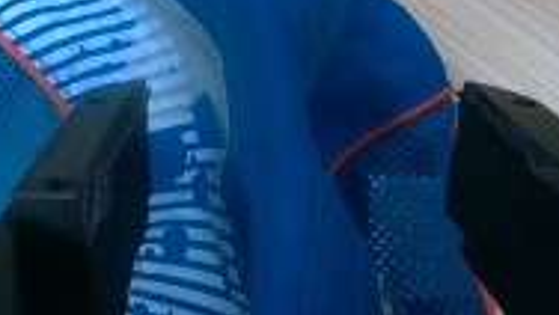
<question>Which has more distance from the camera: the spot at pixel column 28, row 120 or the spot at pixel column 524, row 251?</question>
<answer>spot at pixel column 28, row 120</answer>
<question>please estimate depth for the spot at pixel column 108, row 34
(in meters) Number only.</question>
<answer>0.129</answer>
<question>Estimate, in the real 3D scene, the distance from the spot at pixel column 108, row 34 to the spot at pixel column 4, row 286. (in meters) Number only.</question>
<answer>0.078</answer>
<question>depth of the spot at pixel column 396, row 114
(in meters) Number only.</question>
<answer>0.135</answer>
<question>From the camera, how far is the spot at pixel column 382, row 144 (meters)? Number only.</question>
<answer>0.130</answer>
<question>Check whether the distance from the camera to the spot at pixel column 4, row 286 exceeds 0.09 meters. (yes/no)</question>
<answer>no</answer>
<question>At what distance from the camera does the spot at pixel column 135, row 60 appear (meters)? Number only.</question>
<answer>0.129</answer>
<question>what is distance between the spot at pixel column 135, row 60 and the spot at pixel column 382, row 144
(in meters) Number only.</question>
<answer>0.052</answer>
